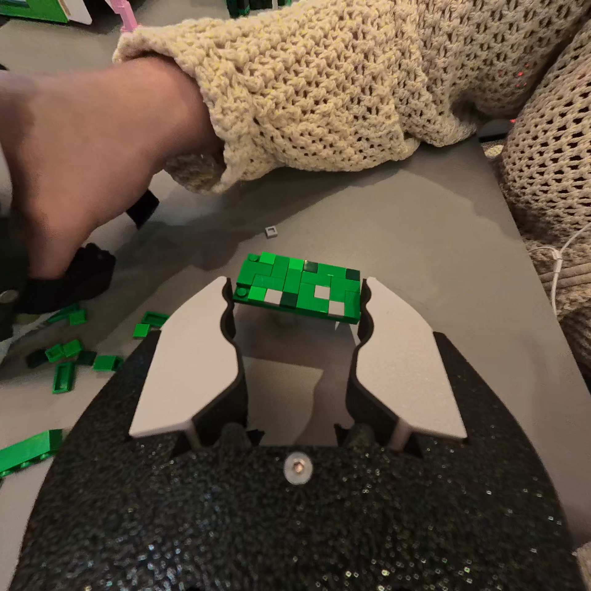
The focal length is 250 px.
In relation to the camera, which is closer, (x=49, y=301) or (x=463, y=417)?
(x=463, y=417)

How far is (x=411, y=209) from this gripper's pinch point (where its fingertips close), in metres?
0.137

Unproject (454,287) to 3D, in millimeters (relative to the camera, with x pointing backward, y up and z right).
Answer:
(-182, 6, 117)

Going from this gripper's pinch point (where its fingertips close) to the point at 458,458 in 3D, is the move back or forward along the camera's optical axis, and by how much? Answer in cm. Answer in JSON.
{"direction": "back", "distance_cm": 8.9}

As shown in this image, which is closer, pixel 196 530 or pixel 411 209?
pixel 196 530

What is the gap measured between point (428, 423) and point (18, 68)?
47.7 centimetres

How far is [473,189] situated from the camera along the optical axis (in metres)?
0.228

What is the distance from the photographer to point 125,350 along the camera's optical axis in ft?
0.486

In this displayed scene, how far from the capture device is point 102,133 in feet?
0.335

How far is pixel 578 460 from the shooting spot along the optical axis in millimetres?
137

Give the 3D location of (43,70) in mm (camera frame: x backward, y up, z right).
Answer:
(-269, 245, -273)

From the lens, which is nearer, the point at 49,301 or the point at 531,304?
the point at 49,301

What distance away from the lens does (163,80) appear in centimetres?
11.4

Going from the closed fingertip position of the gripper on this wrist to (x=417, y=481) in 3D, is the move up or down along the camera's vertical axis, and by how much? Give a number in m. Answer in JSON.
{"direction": "down", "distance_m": 0.045}

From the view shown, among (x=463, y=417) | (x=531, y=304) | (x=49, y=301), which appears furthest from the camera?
(x=531, y=304)

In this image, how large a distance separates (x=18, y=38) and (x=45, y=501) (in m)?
0.508

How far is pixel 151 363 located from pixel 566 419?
0.724 feet

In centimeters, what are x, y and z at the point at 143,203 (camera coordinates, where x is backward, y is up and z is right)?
(-16.1, 6.0, -9.9)

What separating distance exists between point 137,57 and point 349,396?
18.0 cm

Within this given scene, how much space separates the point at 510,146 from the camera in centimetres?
22.1

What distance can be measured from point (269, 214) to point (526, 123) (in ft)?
0.742

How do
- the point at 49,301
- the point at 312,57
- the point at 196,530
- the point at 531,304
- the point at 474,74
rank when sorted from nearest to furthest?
the point at 196,530 → the point at 49,301 → the point at 312,57 → the point at 531,304 → the point at 474,74

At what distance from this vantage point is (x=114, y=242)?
180 millimetres

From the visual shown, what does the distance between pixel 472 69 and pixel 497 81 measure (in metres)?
0.027

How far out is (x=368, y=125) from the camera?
0.602 feet

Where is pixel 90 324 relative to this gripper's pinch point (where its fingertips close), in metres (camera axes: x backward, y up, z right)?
(-0.009, -0.027, -0.128)

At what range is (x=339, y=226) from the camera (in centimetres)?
20.0
